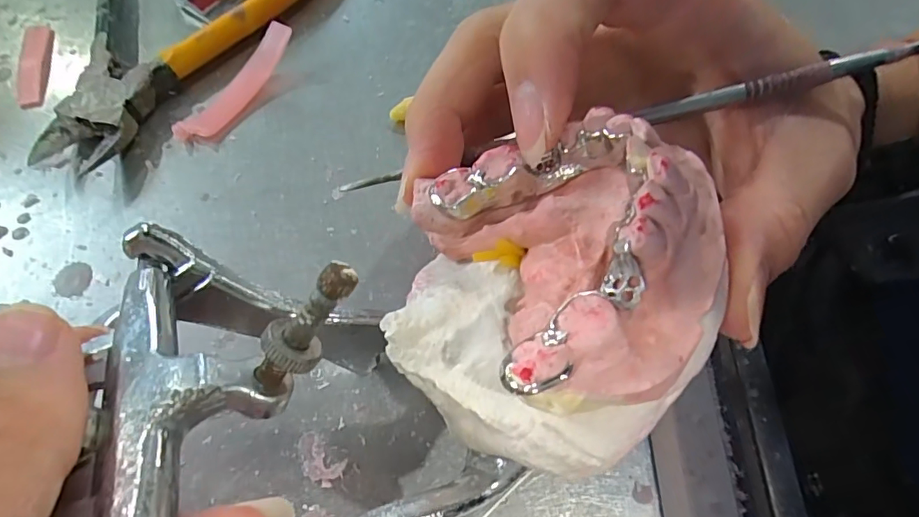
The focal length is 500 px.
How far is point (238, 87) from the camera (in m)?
0.169
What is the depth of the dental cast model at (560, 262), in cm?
9.8
